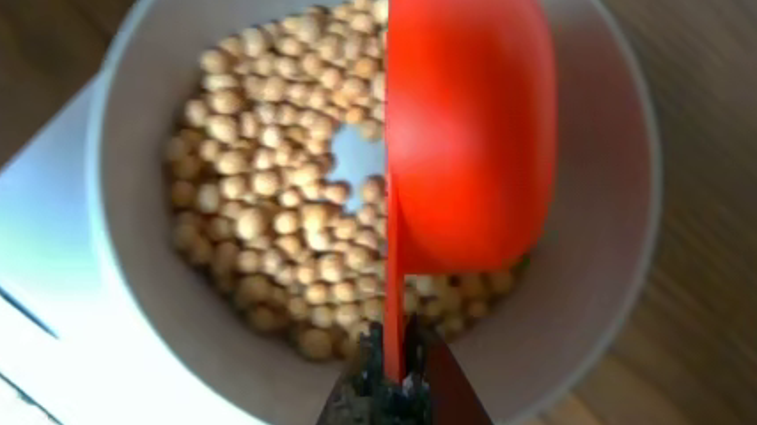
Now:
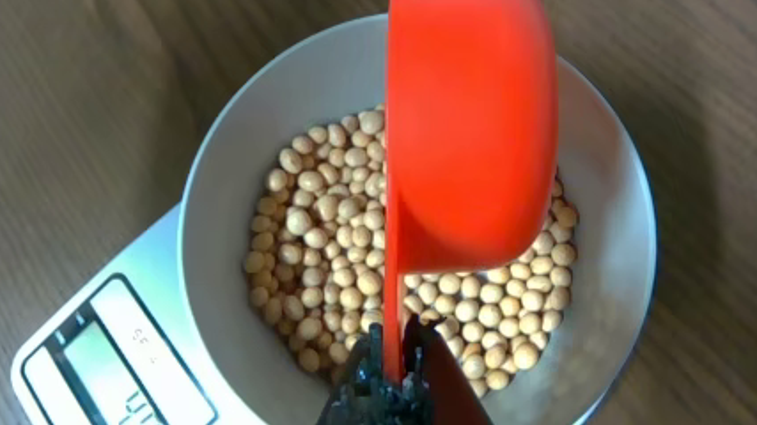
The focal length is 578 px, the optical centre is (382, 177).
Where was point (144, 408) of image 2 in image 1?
[31, 416]
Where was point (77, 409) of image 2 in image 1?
out of view
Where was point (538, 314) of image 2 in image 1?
hidden
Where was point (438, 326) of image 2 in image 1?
hidden
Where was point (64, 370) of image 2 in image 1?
out of view
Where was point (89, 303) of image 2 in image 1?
out of view
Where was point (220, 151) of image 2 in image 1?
[114, 77]
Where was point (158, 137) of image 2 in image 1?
out of view
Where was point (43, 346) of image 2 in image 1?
out of view
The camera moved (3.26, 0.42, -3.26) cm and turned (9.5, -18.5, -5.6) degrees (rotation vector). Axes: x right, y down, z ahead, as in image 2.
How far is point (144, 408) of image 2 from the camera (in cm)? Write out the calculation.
Same point in image 1: (31, 416)
Lens distortion: small
Corrected for the turn = (31, 416) rotated by (-9.5, 18.5, 5.6) degrees = (211, 469)
Shift in x = 211 - 144 = 67 px
Pixels from centre = 211 - 382 = -171 px
Depth = (focal length * move right - pixels from centre * move ahead) / shift = (578 * 3.26 - (-171) * (-3.26)) / 67 = (1884.28 - 557.46) / 67 = 1326.82 / 67 = 19.8 cm
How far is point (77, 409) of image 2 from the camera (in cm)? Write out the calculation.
Same point in image 1: out of view, so can't triangulate
Estimated depth ≈ 20.9 cm
